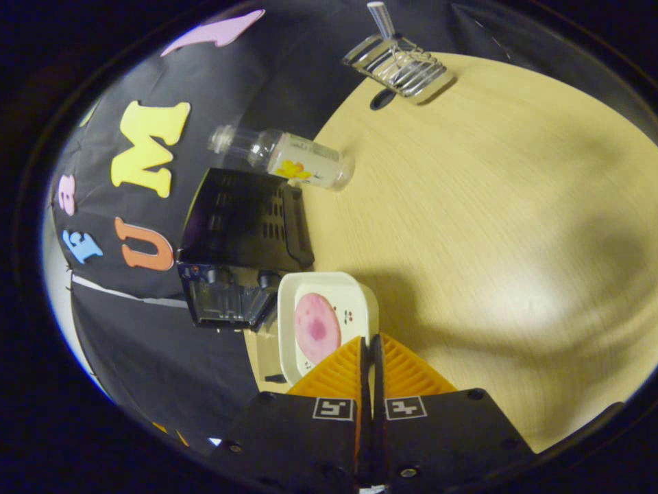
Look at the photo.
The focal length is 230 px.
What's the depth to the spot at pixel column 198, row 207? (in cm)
Approximately 23.7 centimeters

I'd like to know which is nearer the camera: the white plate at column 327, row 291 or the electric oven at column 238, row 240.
The white plate

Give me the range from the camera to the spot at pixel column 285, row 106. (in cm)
Approximately 37.2 centimeters

